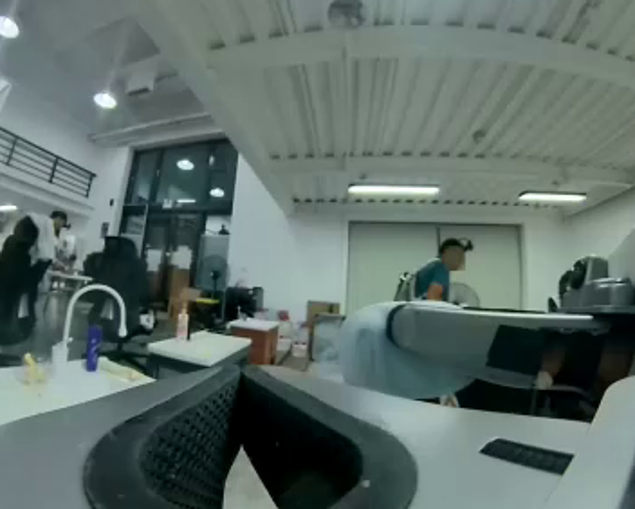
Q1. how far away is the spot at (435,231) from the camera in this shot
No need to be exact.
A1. 5.3 metres

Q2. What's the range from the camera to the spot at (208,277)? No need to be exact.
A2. 5.2 metres

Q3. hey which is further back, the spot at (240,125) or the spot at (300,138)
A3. The spot at (300,138)

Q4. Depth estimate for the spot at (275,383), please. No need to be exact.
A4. 0.1 metres

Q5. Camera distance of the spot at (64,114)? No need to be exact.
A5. 4.2 metres

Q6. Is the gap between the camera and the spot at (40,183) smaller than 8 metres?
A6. Yes

